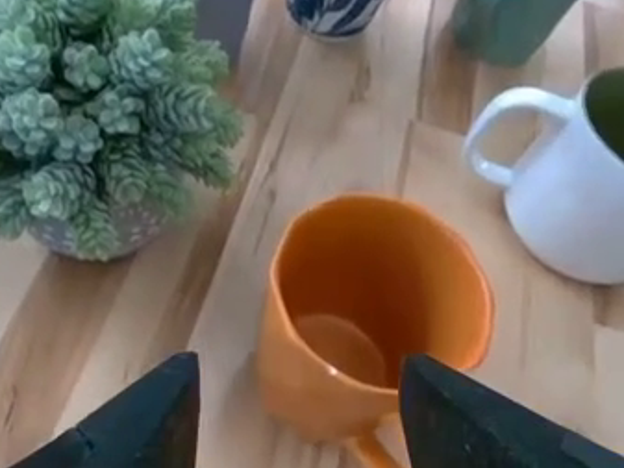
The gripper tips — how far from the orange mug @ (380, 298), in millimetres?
The orange mug @ (380, 298) is 193mm away.
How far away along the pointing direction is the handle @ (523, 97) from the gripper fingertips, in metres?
0.243m ahead.
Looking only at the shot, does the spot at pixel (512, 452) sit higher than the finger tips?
No.
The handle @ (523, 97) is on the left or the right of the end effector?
Right for the handle @ (523, 97).
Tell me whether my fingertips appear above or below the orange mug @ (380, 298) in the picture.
In the picture, the fingertips are below the orange mug @ (380, 298).
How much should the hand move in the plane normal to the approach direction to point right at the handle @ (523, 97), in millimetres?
Move the gripper 136mm to the right and 37mm up.
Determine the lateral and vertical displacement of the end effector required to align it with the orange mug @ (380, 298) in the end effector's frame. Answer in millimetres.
It's 51mm to the right and 56mm down.
